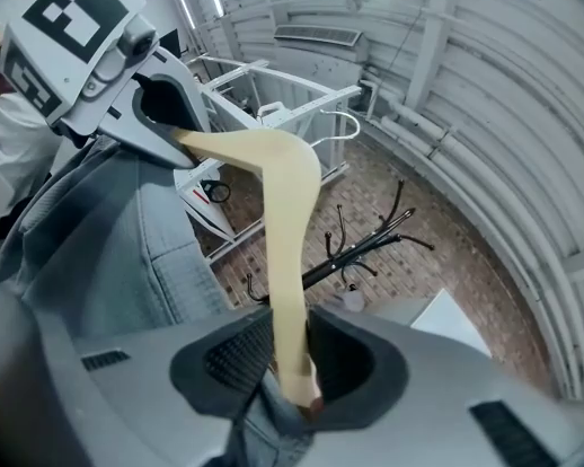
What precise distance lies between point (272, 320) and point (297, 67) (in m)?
2.37

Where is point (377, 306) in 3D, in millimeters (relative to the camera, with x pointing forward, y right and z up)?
(845, 460, -403)

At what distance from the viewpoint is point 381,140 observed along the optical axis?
1.35m

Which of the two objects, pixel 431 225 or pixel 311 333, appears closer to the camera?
pixel 311 333

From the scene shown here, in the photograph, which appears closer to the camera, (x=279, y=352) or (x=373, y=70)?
(x=279, y=352)

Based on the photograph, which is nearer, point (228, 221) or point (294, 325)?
point (294, 325)

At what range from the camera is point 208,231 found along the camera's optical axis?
1232mm

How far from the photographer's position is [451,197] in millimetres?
1053

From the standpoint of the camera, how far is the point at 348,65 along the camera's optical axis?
3.300 ft

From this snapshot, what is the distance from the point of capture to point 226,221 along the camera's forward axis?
1.13m

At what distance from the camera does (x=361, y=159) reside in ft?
4.27

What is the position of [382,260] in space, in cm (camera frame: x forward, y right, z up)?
(101.3, 57.7, -17.6)

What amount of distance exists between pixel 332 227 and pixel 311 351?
1.07 m

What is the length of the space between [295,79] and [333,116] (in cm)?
32.0

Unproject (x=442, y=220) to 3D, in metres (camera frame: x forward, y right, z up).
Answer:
(1.028, 1.127, 0.075)

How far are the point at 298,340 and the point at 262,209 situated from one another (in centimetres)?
118.8

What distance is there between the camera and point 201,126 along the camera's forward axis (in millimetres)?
139

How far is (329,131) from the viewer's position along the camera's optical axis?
88.2 cm

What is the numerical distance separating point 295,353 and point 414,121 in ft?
4.70

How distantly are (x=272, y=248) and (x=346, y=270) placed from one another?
1.00m

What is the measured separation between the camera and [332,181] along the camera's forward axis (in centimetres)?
126.1
